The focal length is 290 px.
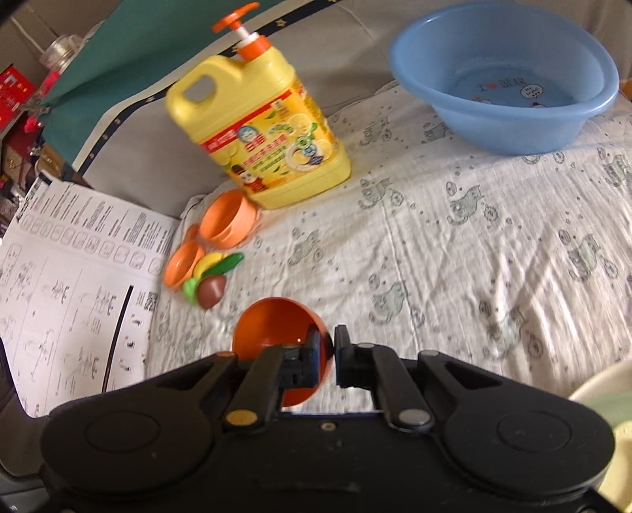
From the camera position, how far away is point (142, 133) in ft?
1.502

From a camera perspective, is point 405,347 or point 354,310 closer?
point 405,347

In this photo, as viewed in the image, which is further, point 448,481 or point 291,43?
point 291,43

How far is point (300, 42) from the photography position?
35.9 cm

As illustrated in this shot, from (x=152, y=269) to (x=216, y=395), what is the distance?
611 millimetres

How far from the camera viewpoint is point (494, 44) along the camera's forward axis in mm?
285

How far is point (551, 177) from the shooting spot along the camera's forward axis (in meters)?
0.229

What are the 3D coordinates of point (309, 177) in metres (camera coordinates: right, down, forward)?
(-0.022, -0.105, 0.362)

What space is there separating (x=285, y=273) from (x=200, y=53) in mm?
407

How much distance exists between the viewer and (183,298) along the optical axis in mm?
435

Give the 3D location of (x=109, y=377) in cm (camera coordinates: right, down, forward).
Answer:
(-40.9, 22.1, 40.8)

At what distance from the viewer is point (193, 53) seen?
1.217 ft

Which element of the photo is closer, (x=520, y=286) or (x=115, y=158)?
(x=520, y=286)

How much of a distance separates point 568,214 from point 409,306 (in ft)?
0.601

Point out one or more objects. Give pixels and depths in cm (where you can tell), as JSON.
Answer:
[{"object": "printed paper sheet", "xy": [71, 284]}, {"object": "bowl", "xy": [273, 328], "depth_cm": 16.1}, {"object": "pale green plate", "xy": [604, 403]}]

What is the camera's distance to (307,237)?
360 millimetres

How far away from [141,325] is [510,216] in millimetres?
621

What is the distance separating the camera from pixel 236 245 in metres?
0.422
